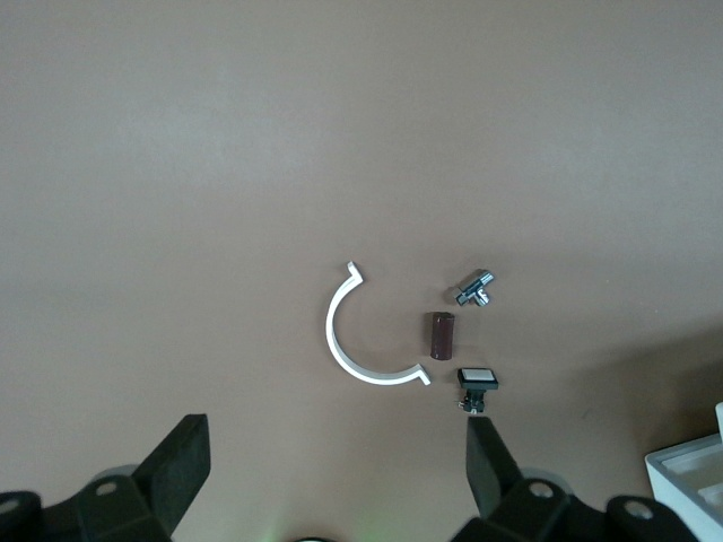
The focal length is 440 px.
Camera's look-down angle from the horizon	79 degrees
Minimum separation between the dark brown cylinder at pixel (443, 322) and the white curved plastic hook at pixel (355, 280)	19mm
